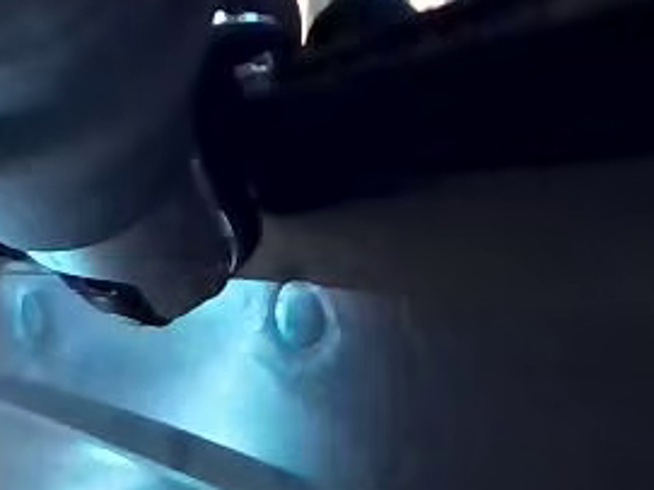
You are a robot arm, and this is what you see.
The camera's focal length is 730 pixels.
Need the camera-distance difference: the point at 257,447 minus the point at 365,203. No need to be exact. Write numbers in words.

Three centimetres

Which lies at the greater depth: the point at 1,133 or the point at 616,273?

The point at 616,273

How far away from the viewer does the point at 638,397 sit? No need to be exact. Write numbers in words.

Nine centimetres

